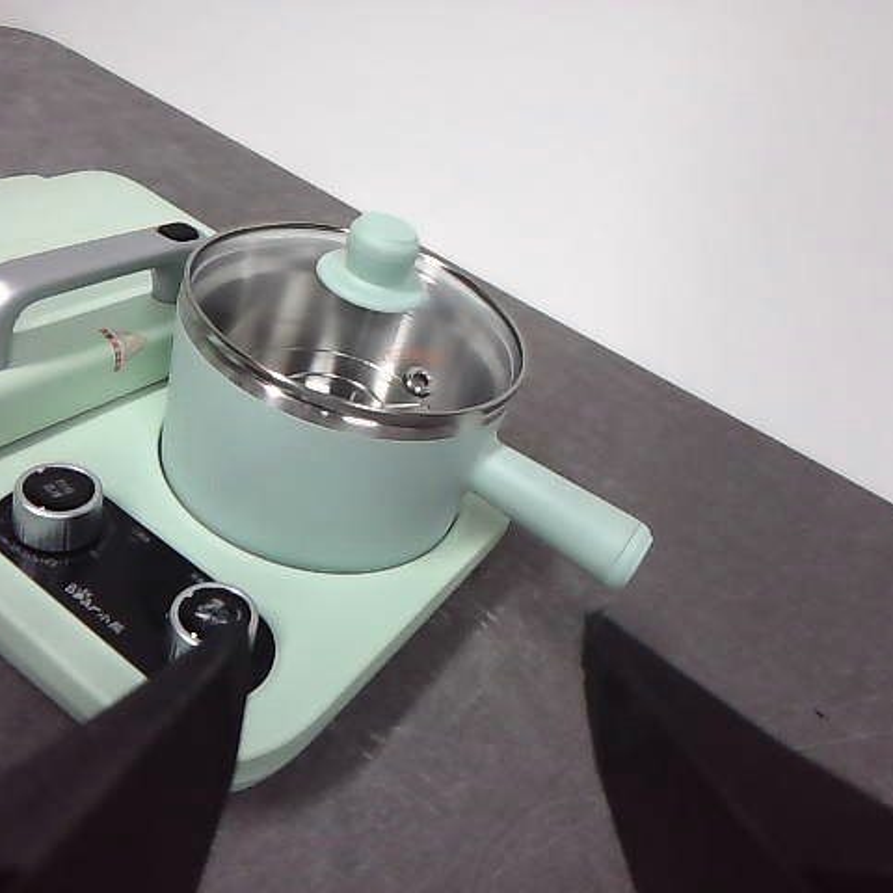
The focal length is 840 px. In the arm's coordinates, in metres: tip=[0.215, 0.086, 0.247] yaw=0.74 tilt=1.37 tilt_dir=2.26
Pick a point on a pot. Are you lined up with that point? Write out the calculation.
Pot: at (348, 371)
Spot straight below the gripper: below the picture
Offset right in the picture ≈ -0.005 m
Offset up in the picture ≈ 0.286 m
Picture right, in the arm's axes = (cos(yaw), sin(yaw)) = (cos(0.74), sin(0.74)) = (0.738, 0.674)
Picture up, in the arm's axes = (-sin(yaw), cos(yaw)) = (-0.674, 0.738)
Move = offset right × picture right + offset up × picture up = -0.005 × (0.738, 0.674) + 0.286 × (-0.674, 0.738) = (-0.196, 0.208) m
Target = tip + move = (0.215, 0.086) + (-0.196, 0.208) = (0.019, 0.294) m
Length of the move = √((-0.196)² + 0.208²) = 0.286 m
Lined up (within 0.02 m)? 0.286 ≥ 0.02, so no
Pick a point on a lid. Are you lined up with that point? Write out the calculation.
Lid: at (352, 326)
Spot straight below the gripper: below the picture
Offset right in the picture ≈ -0.009 m
Offset up in the picture ≈ 0.272 m
Picture right, in the arm's axes = (cos(yaw), sin(yaw)) = (cos(0.74), sin(0.74)) = (0.738, 0.674)
Picture up, in the arm's axes = (-sin(yaw), cos(yaw)) = (-0.674, 0.738)
Move = offset right × picture right + offset up × picture up = -0.009 × (0.738, 0.674) + 0.272 × (-0.674, 0.738) = (-0.190, 0.195) m
Target = tip + move = (0.215, 0.086) + (-0.190, 0.195) = (0.025, 0.281) m
Length of the move = √((-0.190)² + 0.195²) = 0.272 m
Lined up (within 0.02 m)? 0.272 ≥ 0.02, so no
